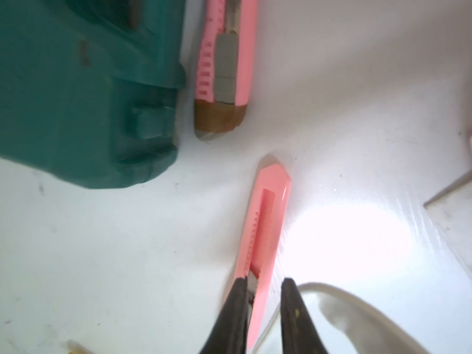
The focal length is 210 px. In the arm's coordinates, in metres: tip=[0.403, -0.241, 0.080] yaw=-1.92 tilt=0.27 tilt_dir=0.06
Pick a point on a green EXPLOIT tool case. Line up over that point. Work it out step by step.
Green EXPLOIT tool case: at (74, 71)
Spot straight below the gripper: (273, 227)
Offset right in the image ≈ -0.086 m
Offset up in the image ≈ 0.090 m
Image right, in the arm's axes = (cos(yaw), sin(yaw)) = (cos(-1.92), sin(-1.92)) = (-0.342, -0.940)
Image up, in the arm's axes = (-sin(yaw), cos(yaw)) = (0.940, -0.342)
Move = offset right × image right + offset up × image up = -0.086 × (-0.342, -0.940) + 0.090 × (0.940, -0.342) = (0.114, 0.050) m
New position = tip + move = (0.403, -0.241) + (0.114, 0.050) = (0.517, -0.191) m
Length of the move = √(0.114² + 0.050²) = 0.124 m
Already lined up (within 0.02 m)? 0.124 ≥ 0.02, so no
